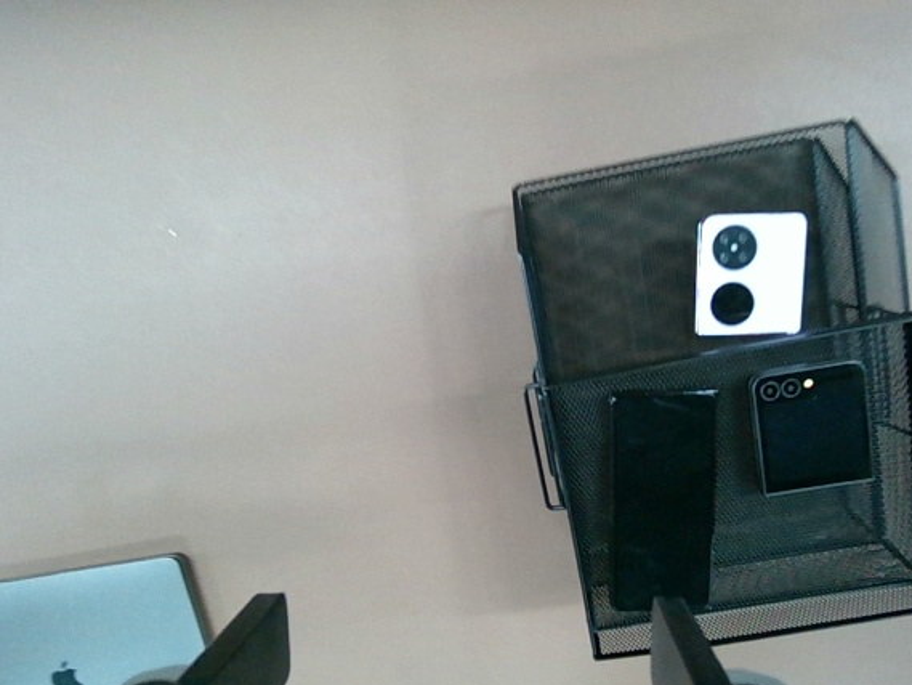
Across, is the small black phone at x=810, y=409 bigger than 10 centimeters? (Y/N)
N
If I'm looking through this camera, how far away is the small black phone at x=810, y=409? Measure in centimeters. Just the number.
39.8
